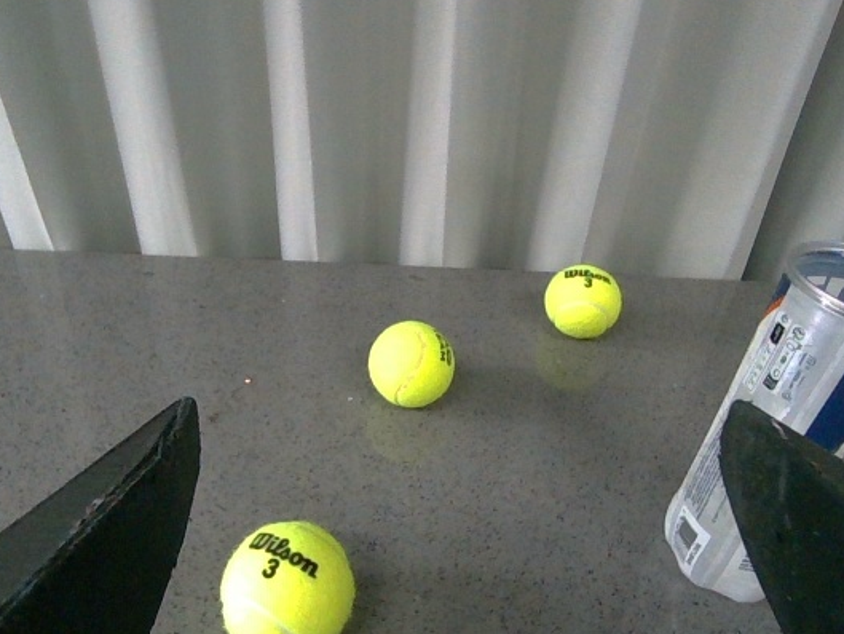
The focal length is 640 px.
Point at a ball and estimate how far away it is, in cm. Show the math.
Pixel: (287, 591)
Opposite edges: (219, 593), (356, 593)
Size in the image = 356 - 219 = 137 px
Physical size ≈ 6.9 cm
Distance from the camera = focal length × physical size / size in the image = 640 × 6.9 / 137 = 32.2 cm
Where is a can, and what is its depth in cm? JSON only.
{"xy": [804, 411], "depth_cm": 29.7}
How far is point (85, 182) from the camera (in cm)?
69.9
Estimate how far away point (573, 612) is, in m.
0.366
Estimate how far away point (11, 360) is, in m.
0.537
